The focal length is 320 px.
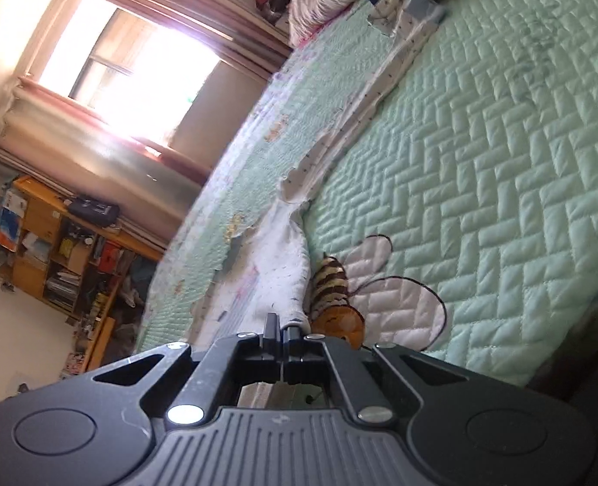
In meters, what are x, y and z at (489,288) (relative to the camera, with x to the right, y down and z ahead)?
(0.104, 0.025, 0.153)

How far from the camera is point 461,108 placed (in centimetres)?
22.8

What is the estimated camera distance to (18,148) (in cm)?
194.7

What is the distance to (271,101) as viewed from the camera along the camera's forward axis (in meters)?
1.207

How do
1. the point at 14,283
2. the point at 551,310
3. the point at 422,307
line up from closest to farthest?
the point at 551,310 → the point at 422,307 → the point at 14,283

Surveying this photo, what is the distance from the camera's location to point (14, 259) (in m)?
2.031

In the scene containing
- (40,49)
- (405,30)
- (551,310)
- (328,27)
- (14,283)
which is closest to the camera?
(551,310)

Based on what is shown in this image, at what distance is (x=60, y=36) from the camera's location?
1740 millimetres

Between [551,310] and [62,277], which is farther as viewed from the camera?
[62,277]

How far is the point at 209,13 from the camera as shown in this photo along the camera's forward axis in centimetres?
196.2

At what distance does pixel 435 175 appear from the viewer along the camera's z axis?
8.99 inches

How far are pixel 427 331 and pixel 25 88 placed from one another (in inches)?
126.50

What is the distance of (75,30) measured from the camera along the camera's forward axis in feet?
6.040

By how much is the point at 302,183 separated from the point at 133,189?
2.322 m

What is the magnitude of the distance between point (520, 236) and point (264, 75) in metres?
2.525

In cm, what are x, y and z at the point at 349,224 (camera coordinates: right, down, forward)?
(4.7, -1.7, 29.6)

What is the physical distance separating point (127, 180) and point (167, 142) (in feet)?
1.493

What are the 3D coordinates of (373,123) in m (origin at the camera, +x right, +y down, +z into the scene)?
(0.089, -0.141, 0.357)

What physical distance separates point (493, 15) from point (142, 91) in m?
3.006

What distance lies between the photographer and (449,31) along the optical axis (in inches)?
11.23

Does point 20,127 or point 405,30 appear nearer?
point 405,30

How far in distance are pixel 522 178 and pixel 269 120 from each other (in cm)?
95.5
